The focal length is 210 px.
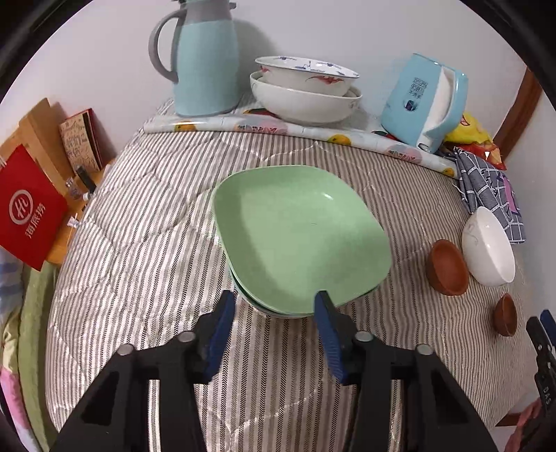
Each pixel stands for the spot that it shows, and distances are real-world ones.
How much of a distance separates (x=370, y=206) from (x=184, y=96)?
0.34 meters

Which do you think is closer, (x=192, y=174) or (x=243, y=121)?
(x=192, y=174)

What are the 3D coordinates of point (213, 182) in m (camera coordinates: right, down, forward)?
(-0.074, -0.072, 0.245)

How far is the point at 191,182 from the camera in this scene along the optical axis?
0.801ft

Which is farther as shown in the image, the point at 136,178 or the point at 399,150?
the point at 399,150

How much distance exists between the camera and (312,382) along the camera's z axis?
0.15 meters

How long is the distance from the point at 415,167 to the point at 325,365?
1.169ft

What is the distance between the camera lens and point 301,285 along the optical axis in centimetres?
16.3

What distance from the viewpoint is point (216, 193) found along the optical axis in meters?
0.18

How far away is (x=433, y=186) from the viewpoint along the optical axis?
29.2 centimetres

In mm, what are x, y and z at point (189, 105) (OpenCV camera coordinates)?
(-149, -237, 296)

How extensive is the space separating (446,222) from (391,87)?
1.117ft

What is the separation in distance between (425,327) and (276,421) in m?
0.18

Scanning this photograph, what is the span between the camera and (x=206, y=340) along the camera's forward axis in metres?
0.07

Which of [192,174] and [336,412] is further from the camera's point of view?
[192,174]

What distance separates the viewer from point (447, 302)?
19.1 centimetres

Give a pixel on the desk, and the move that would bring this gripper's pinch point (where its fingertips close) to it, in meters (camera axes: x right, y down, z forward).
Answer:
[139,243], offset (-0.146, -0.033, 0.068)

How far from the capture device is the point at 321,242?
0.634 ft
